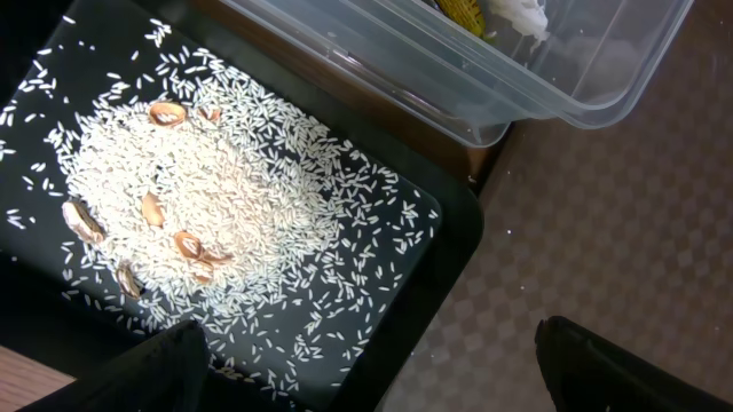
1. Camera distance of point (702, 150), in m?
roughly 0.27 m
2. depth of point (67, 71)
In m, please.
roughly 0.21 m
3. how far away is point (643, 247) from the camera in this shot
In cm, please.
roughly 27 cm
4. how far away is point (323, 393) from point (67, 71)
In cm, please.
roughly 25 cm
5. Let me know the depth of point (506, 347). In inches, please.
roughly 10 in
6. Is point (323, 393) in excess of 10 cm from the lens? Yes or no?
yes
